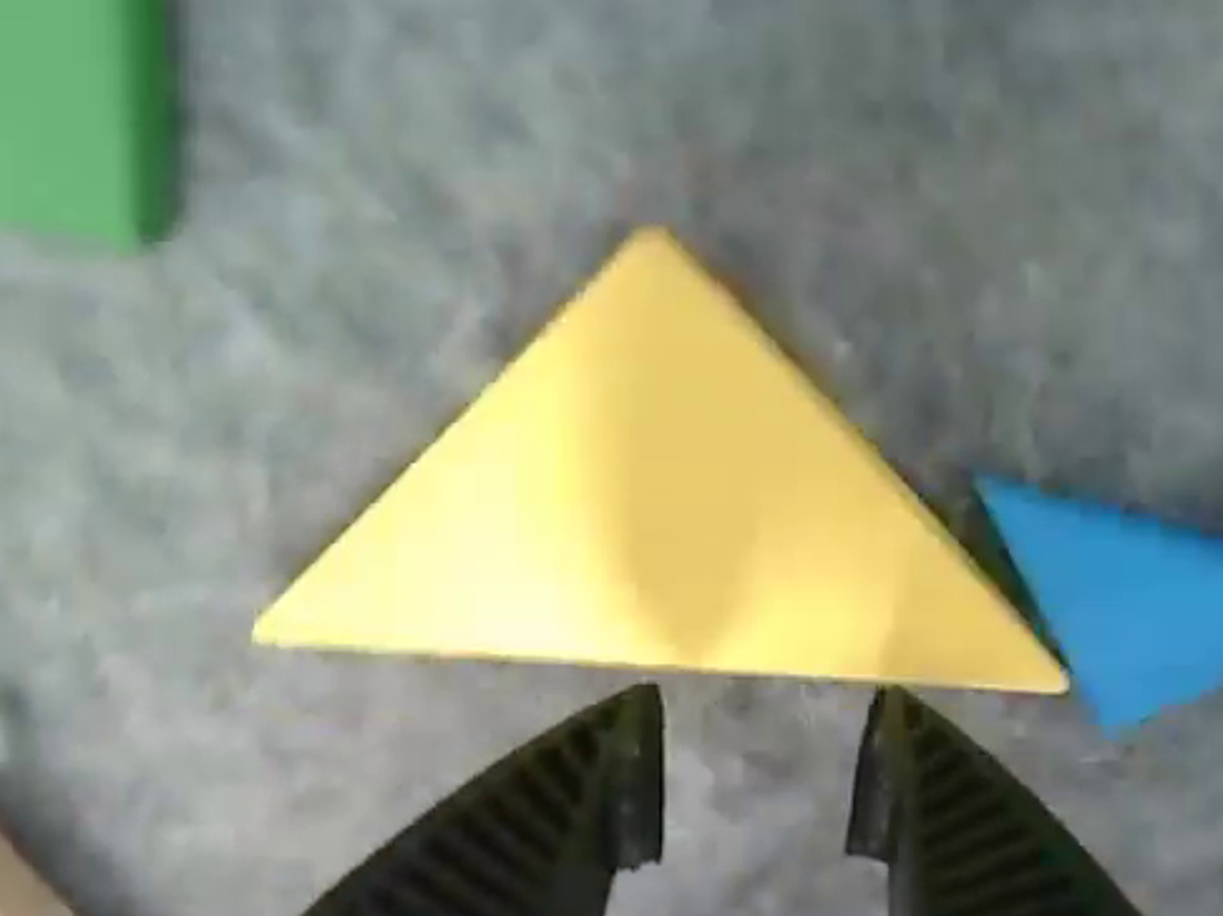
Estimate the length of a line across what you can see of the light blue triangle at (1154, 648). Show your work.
Real size ≈ 2.4 cm
Opposite edges: (1136, 723), (1184, 530)
Apparent size = √((1184 − 1136)² + (723 − 530)²) = 199 px
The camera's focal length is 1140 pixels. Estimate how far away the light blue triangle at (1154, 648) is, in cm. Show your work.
Depth = focal length × real size / apparent size = 1140 × 2.4 / 199 = 13.7 cm
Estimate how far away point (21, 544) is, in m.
0.14
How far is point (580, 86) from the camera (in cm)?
12.0
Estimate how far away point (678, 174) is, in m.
0.12
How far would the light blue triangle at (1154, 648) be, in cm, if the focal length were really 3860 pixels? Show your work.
Depth = focal length × real size / apparent size = 3860 × 2.4 / 199 = 46.6 cm
